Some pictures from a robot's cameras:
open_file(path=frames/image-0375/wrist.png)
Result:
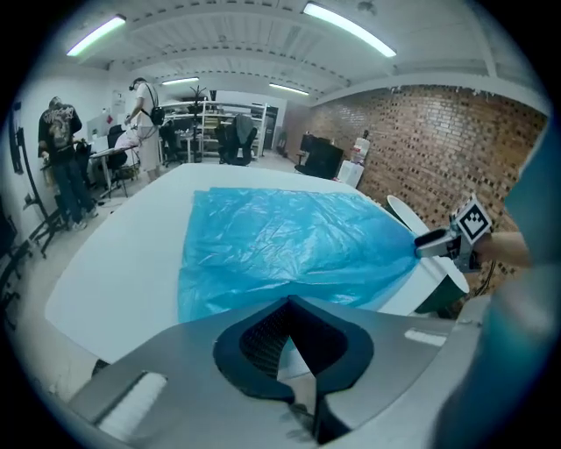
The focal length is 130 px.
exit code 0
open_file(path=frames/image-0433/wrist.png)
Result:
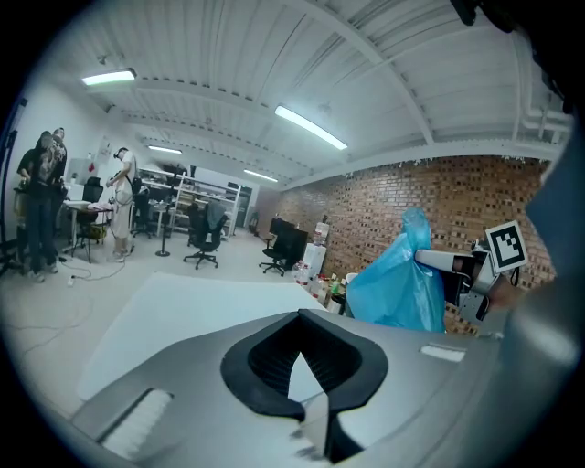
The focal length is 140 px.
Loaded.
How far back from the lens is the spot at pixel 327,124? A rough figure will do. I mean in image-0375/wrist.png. ~3.0 metres.
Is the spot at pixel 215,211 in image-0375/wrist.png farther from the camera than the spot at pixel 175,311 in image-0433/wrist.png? No.
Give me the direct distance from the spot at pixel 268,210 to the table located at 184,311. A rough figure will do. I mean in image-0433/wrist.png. ~5.9 metres.
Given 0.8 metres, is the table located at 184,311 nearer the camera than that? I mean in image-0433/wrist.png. Yes.
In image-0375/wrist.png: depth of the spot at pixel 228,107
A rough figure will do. ~3.2 metres.
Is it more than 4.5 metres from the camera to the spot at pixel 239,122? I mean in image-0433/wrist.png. No.
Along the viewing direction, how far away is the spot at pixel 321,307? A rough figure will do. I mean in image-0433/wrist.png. ~0.6 metres.
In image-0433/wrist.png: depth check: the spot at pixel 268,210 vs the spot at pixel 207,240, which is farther The spot at pixel 268,210.
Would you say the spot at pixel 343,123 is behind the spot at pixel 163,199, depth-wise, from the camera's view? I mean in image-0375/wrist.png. Yes.
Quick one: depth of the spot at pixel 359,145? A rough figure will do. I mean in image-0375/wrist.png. ~1.8 metres.
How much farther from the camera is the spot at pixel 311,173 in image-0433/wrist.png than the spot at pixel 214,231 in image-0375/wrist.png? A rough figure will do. 3.6 metres.
